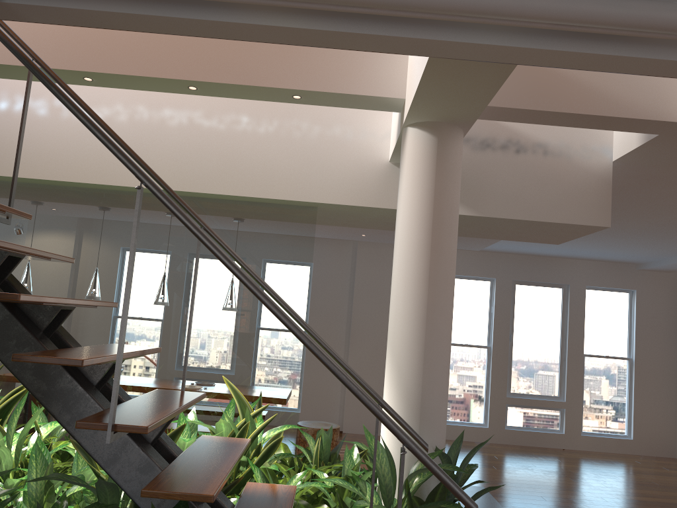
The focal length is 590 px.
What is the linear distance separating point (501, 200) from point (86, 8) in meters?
2.87

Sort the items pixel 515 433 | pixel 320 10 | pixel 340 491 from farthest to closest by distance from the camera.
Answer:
pixel 515 433
pixel 340 491
pixel 320 10

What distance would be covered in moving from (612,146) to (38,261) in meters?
3.86

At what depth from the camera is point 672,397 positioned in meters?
8.39

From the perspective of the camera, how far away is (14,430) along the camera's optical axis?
110 inches

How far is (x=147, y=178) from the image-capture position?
166 cm

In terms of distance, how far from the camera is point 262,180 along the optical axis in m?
3.81

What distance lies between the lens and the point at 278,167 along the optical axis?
12.5 ft

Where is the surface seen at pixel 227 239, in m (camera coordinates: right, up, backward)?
(-0.74, 0.09, -3.91)

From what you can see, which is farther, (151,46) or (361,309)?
(361,309)

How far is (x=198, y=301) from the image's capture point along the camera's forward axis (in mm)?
3855

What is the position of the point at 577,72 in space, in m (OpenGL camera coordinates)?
(1.27, 0.97, -3.13)

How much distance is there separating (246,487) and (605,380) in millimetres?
7569

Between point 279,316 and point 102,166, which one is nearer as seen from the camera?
point 279,316

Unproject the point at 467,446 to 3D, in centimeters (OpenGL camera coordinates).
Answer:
(173, -259, -791)

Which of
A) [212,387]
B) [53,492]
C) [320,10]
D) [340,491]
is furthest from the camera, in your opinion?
[212,387]

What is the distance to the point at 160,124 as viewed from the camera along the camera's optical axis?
12.6 ft

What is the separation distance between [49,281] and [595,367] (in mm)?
7428

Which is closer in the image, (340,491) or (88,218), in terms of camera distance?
(340,491)

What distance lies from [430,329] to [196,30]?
1832mm

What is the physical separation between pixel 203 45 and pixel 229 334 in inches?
70.3

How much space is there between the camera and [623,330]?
8.60m

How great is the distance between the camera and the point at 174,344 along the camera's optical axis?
3.82 metres
